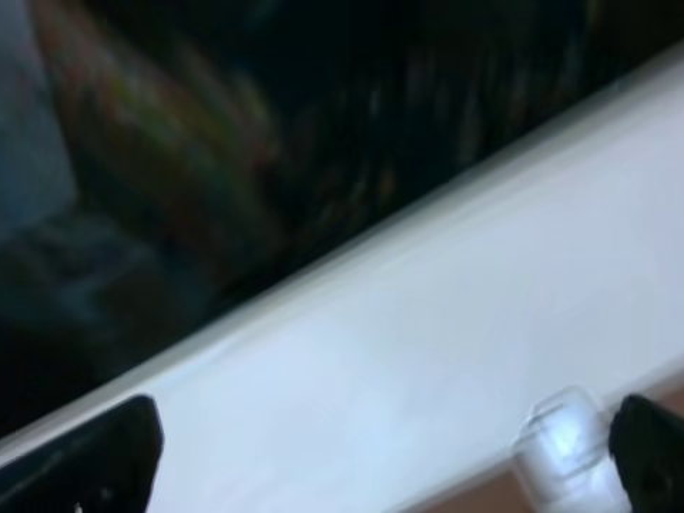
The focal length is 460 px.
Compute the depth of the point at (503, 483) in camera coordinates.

about 62.3 cm

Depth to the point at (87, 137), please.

about 56.8 cm

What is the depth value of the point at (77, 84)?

about 55.1 cm

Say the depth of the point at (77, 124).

about 56.4 cm

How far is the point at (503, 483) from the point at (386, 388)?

about 21.4 cm

